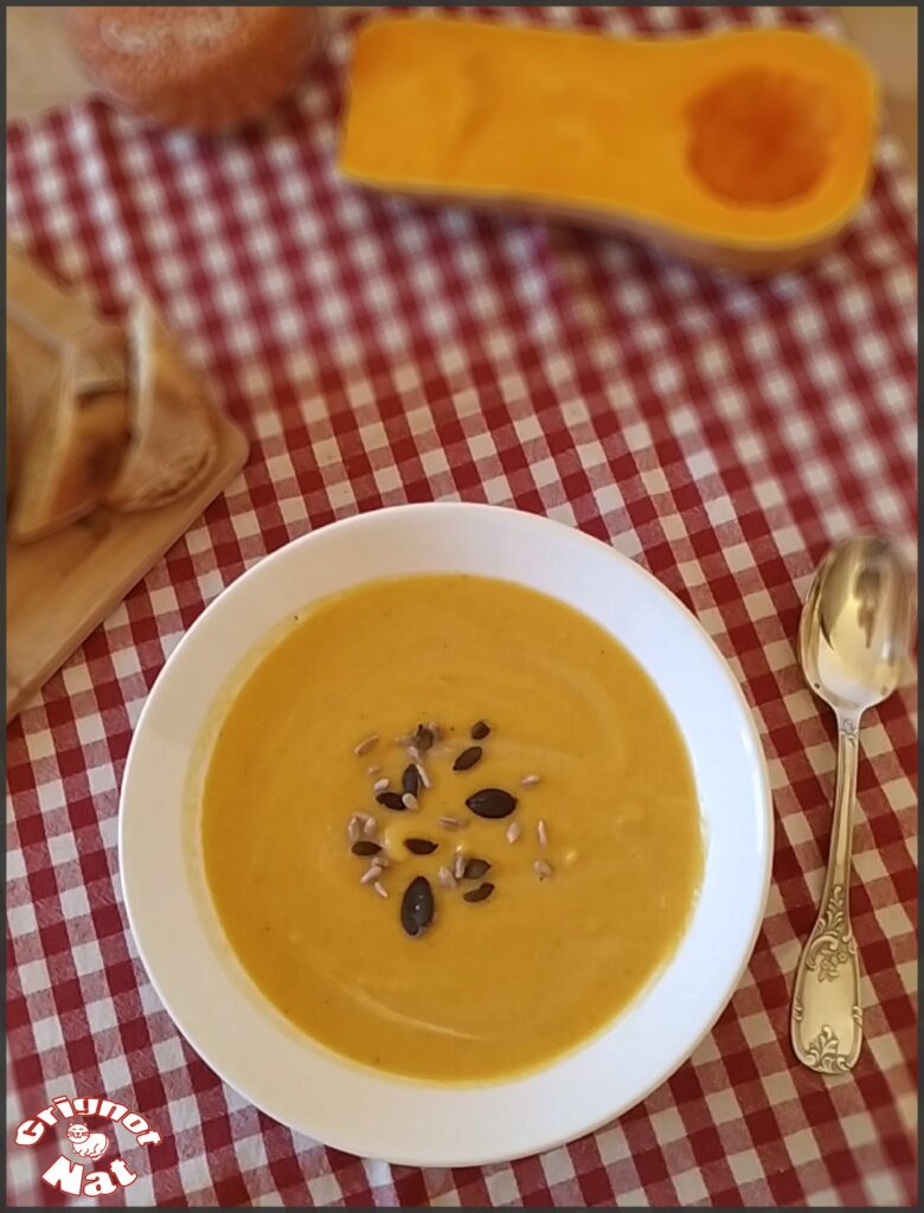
Query: Which is nearest the camera out of the halved butternut squash and the white ceramic bowl at (x=303, y=1061)?
Result: the white ceramic bowl
Query: Which is nearest the camera out of the spot at pixel (x=193, y=207) and the silver spoon?
Result: the silver spoon
Query: Which is nearest the camera out of the slice of bread at (x=162, y=419) and the spot at pixel (x=499, y=803)?
Result: the spot at pixel (x=499, y=803)
Query: does the spot at pixel (x=707, y=974) exceed 34 cm in distance from the camera
Yes or no?
Result: yes
Query: Distance from camera to the spot at pixel (x=794, y=575): does it exceed 50 cm? Yes or no?
Result: yes
Query: From where this photo was taken, how far away is the spoon bowl at (x=858, y=624)?
Result: around 66.7 cm
